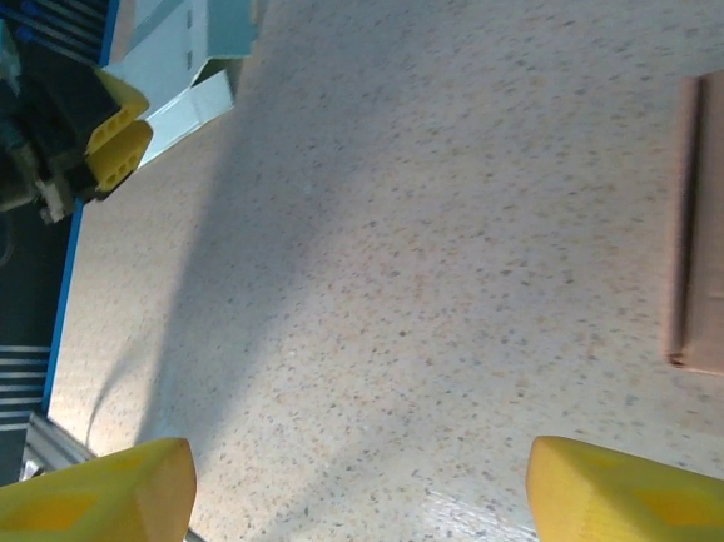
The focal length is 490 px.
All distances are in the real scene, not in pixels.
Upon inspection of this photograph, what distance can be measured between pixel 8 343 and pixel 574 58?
74.8 cm

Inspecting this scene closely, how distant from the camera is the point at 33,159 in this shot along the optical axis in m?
0.295

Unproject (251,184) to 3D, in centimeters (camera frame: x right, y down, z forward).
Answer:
(-9.3, -7.2, 41.0)

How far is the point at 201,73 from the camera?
18.42 inches

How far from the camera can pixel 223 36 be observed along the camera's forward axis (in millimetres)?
436

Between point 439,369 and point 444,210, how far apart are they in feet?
0.295

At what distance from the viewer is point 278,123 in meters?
0.398

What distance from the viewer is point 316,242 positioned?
0.347 metres

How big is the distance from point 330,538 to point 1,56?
1.261ft

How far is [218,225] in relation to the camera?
1.423ft

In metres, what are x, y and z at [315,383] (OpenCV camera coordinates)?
(-0.032, 0.076, 0.327)

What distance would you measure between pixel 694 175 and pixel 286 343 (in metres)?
0.263

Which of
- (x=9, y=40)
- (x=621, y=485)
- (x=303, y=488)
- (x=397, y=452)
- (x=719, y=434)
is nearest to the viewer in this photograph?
(x=621, y=485)

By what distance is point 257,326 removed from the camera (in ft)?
1.236

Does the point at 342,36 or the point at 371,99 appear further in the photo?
the point at 342,36

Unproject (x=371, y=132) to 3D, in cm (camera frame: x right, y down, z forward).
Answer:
(0.6, -9.3, 33.0)

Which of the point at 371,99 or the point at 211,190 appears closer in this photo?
the point at 371,99

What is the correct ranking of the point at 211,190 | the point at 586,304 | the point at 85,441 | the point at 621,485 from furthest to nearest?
the point at 85,441 → the point at 211,190 → the point at 586,304 → the point at 621,485

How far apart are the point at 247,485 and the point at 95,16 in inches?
28.42

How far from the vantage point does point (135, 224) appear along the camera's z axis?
544 millimetres

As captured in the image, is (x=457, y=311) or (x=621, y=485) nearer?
(x=621, y=485)

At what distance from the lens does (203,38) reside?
441mm

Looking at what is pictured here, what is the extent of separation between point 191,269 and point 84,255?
0.273 meters
